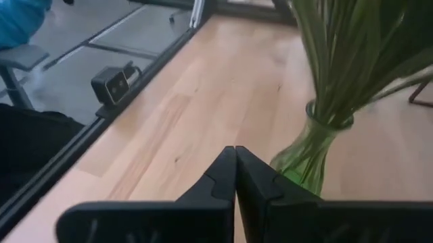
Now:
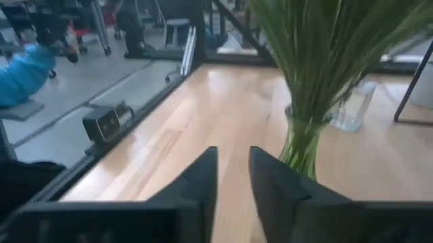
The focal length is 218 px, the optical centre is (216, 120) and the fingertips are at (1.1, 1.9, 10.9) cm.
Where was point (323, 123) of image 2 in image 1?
[342, 128]
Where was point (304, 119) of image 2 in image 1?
[324, 122]
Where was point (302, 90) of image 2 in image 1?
[330, 93]
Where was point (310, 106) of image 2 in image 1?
[336, 111]
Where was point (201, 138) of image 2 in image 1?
[211, 106]
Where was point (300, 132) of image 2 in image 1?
[316, 131]
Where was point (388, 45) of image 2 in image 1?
out of view
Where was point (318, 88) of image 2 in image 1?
[349, 95]
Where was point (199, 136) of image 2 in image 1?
[209, 103]
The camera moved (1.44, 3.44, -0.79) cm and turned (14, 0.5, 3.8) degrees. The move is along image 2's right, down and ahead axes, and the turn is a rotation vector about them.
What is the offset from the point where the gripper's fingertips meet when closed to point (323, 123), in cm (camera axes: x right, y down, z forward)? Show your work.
In image 1: (342, 128)
Lens distortion: small
With the camera's turn undone = (342, 128) rotated by (-14, -0.5, -3.8) degrees = (346, 174)
Shift in y = 174 - 123 = 51 px
Pixels from centre = 174 - 120 = 54 px
Depth = (focal length · move down - pixels from centre · move ahead) / shift = (218 · 3.44 - 54 · (-0.79)) / 51 = (749.92 - (-42.66)) / 51 = 792.58 / 51 = 15.5 cm
Right of the camera = (x - centre x) · depth / focal length = (323 - 216) · 15.5 / 218 = 7.6 cm
Down from the camera = (y - centre y) · depth / focal length = (123 - 120) · 15.5 / 218 = 0.2 cm
From the fingertips = (right, down, depth) - fingertips = (7.6, 0.2, 15.5) - (1.1, 1.9, 10.9) = (6.5, -1.7, 4.6) cm
Between the fingers? no
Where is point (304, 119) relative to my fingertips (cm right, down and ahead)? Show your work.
In image 1: (324, 122)
Lens distortion: small
With the camera's turn undone = (324, 122) rotated by (-14, -0.5, -3.8) degrees = (326, 169)
Shift in y = 169 - 119 = 50 px
Pixels from centre = 169 - 120 = 49 px
Depth = (focal length · move down - pixels from centre · move ahead) / shift = (218 · 3.44 - 49 · (-0.79)) / 50 = (749.92 - (-38.71)) / 50 = 788.63 / 50 = 15.8 cm
Right of the camera = (x - centre x) · depth / focal length = (304 - 216) · 15.8 / 218 = 6.4 cm
Down from the camera = (y - centre y) · depth / focal length = (119 - 120) · 15.8 / 218 = -0.1 cm
From the fingertips = (right, down, depth) - fingertips = (6.4, -0.1, 15.8) - (1.1, 1.9, 10.9) = (5.3, -2.0, 4.9) cm
Between the fingers? no
